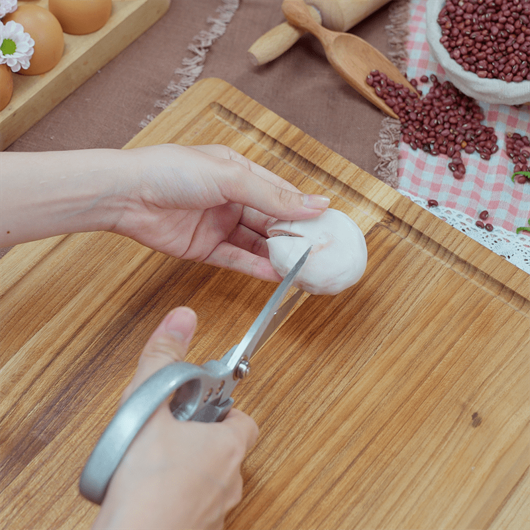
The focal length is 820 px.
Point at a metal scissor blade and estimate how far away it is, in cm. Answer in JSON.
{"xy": [266, 318], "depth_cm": 49.9}
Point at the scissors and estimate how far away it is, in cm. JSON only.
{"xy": [185, 391], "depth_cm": 45.6}
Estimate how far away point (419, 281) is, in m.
0.603
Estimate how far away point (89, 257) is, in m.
0.614
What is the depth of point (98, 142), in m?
0.729
